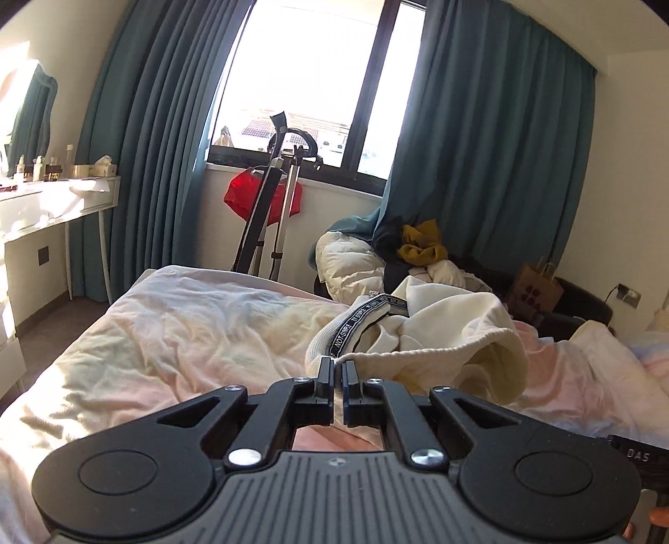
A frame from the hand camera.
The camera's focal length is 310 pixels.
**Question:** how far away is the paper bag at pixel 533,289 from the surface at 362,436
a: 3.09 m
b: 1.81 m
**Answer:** b

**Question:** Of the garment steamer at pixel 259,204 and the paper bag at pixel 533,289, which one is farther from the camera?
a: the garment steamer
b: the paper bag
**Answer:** b

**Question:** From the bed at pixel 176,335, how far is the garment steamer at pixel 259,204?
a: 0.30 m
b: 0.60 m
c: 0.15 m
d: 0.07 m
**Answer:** b

